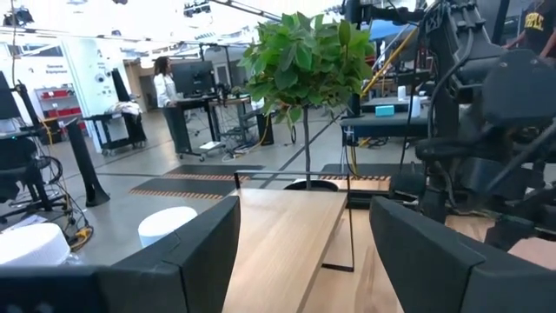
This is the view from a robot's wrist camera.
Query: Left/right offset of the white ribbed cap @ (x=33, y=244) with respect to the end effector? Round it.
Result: My estimate is 15 centimetres left.
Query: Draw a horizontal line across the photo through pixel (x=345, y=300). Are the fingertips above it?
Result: Yes.
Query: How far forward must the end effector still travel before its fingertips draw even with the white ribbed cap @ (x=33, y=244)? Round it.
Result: It's 3 centimetres.
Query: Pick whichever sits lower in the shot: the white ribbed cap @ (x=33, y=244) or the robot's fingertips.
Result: The white ribbed cap @ (x=33, y=244) is lower in the shot.
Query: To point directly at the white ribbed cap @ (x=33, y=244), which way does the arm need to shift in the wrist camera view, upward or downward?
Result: Looks like down.
